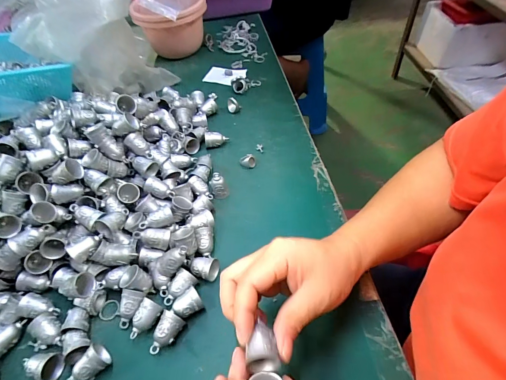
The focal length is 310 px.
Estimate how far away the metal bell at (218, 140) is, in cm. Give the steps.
Opposite edges: (204, 139), (229, 139)
Actual size ≈ 3.8 cm
Size in the image = 229 − 204 = 25 px
Distance from the camera = focal length × actual size ÷ size in the image = 310 × 3.8 ÷ 25 = 47.1 cm
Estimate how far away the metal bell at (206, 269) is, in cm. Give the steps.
Opposite edges: (189, 268), (219, 268)
Actual size ≈ 3.2 cm
Size in the image = 219 − 189 = 30 px
Distance from the camera = focal length × actual size ÷ size in the image = 310 × 3.2 ÷ 30 = 33.1 cm
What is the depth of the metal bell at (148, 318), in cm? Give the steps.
Opposite edges: (153, 301), (131, 339)
Actual size ≈ 4.3 cm
Size in the image = √((153 − 131)² + (339 − 301)²) = 44 px
Distance from the camera = focal length × actual size ÷ size in the image = 310 × 4.3 ÷ 44 = 30.3 cm
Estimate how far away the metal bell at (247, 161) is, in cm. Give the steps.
Opposite edges: (239, 161), (255, 161)
Actual size ≈ 2.4 cm
Size in the image = 255 − 239 = 16 px
Distance from the camera = focal length × actual size ÷ size in the image = 310 × 2.4 ÷ 16 = 46.5 cm
